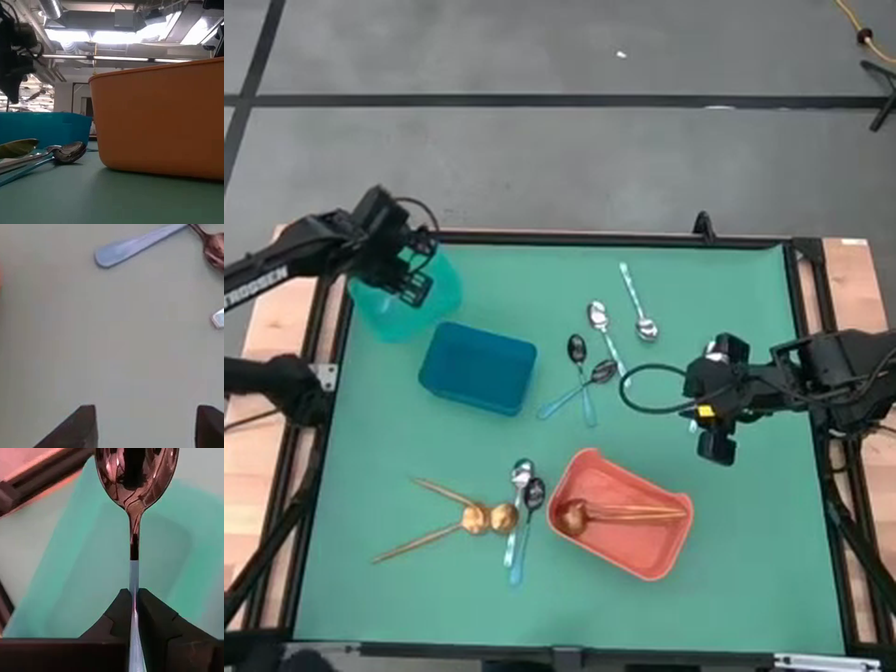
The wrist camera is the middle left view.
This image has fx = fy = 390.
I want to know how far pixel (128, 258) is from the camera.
300 mm
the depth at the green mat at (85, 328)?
284 mm
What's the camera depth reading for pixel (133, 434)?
262 mm
